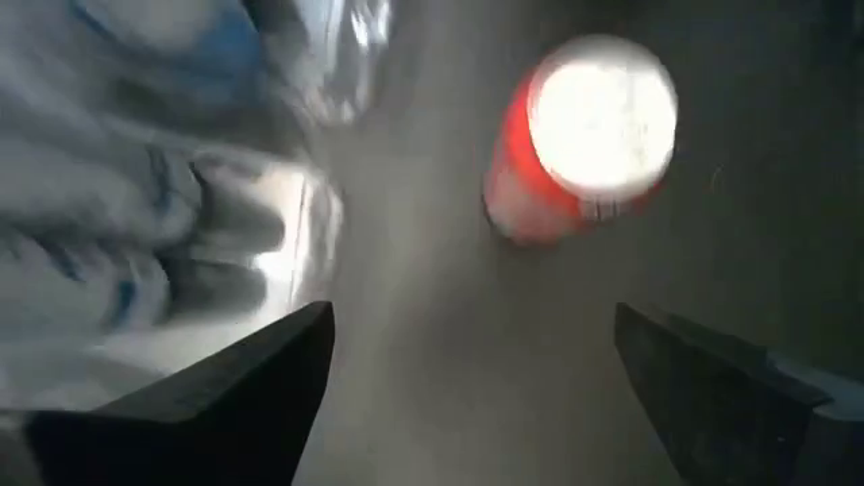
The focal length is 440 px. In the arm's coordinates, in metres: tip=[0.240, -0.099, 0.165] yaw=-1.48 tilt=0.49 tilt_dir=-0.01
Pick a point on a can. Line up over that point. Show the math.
Can: pixel (586, 141)
Where the gripper would land: (438, 313)
Offset right in the picture ≈ 0.051 m
Offset up in the picture ≈ 0.069 m
Picture right, in the arm's axes = (cos(yaw), sin(yaw)) = (cos(-1.48), sin(-1.48)) = (0.091, -0.996)
Picture up, in the arm's axes = (-sin(yaw), cos(yaw)) = (0.996, 0.091)
Move = offset right × picture right + offset up × picture up = 0.051 × (0.091, -0.996) + 0.069 × (0.996, 0.091) = (0.073, -0.045) m
Goal = tip + move = (0.240, -0.099) + (0.073, -0.045) = (0.313, -0.144) m
Distance to move = √(0.073² + (-0.045)²) = 0.086 m
Already lined up (within 0.02 m)? 0.086 ≥ 0.02, so no
